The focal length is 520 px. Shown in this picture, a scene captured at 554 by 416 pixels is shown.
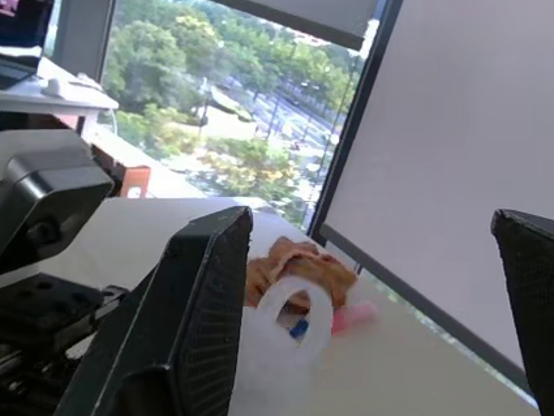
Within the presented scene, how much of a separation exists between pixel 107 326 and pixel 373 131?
2.794 feet

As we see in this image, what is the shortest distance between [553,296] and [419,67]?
81.5cm

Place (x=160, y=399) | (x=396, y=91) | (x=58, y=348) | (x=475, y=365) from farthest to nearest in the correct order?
1. (x=396, y=91)
2. (x=475, y=365)
3. (x=58, y=348)
4. (x=160, y=399)

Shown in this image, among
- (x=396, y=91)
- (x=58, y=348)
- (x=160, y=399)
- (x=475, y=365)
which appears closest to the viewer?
(x=160, y=399)

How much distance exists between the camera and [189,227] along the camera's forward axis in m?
0.087

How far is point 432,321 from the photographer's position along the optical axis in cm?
78.3

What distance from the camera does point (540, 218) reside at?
8.9cm

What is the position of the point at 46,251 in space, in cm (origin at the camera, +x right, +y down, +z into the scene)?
(-8.2, 1.5, 18.9)

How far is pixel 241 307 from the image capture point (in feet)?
0.304

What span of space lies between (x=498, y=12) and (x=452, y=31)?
7.3cm

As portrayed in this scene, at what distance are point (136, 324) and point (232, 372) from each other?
25 mm

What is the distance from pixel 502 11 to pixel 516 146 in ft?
0.663

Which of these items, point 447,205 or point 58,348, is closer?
point 58,348

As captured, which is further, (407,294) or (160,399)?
(407,294)

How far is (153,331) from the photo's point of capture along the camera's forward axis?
6.5 cm

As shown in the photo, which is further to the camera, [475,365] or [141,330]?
[475,365]

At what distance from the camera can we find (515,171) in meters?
0.712

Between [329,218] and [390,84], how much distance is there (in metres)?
0.262

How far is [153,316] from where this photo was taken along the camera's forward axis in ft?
0.220

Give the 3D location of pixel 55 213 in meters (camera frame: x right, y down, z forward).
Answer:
(-0.074, 0.002, 0.176)

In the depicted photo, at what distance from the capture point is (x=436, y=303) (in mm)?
792

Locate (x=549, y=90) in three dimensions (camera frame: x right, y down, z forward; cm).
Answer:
(36.9, -15.9, 68.0)

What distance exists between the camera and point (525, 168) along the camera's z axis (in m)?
0.701
